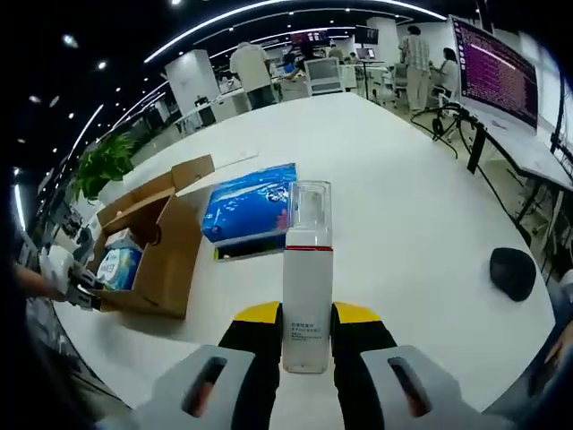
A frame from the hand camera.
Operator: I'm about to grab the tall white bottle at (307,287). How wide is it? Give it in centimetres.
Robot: Probably around 2.7 cm.
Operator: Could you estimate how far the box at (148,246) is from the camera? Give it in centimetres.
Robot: Depth: 16.3 cm.
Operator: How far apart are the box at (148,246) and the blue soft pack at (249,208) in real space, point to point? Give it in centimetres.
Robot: About 13.5 cm.
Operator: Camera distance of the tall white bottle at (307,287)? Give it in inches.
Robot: Looks like 3.9 in.
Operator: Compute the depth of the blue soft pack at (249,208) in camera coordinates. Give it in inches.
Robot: Its depth is about 8.5 in.
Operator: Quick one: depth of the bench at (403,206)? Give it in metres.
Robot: The depth is 0.245 m.
